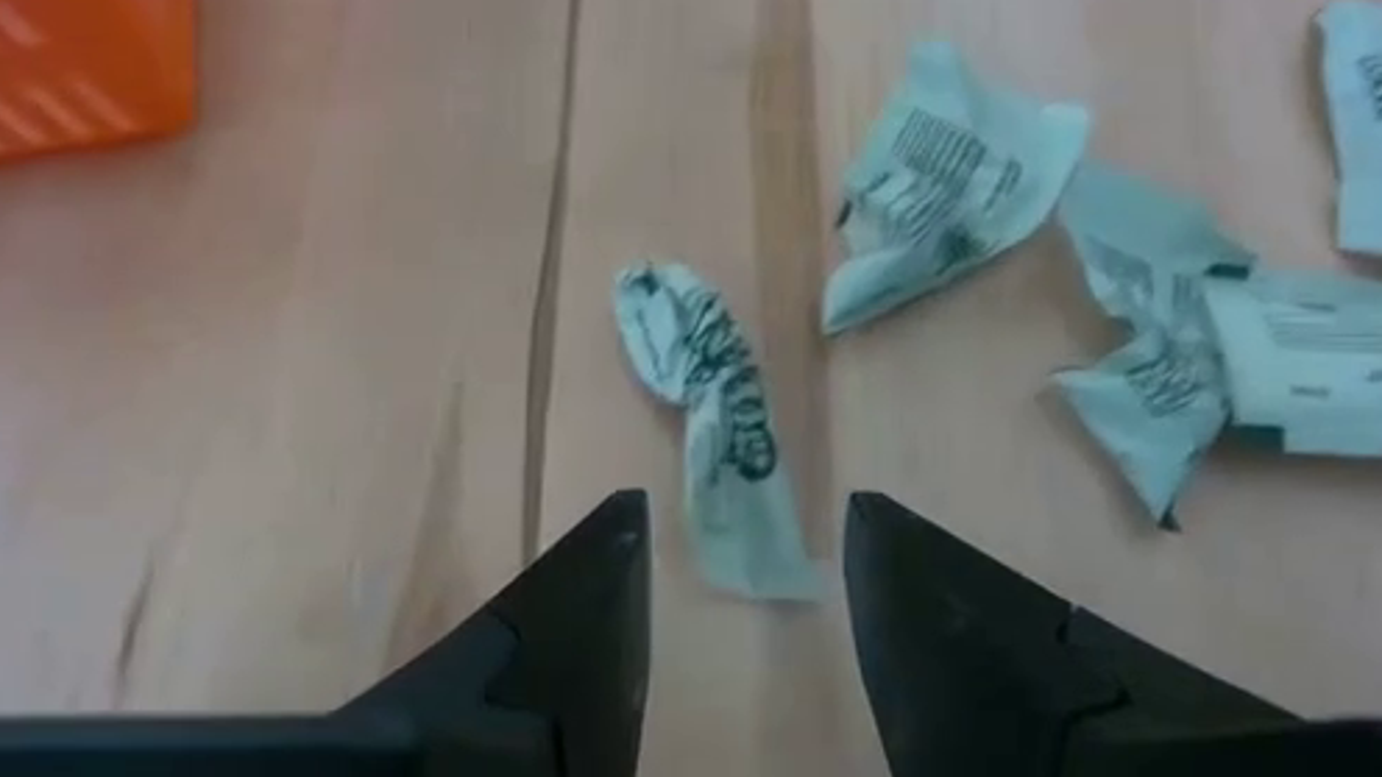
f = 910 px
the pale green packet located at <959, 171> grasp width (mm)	28
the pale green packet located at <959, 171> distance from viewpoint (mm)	148
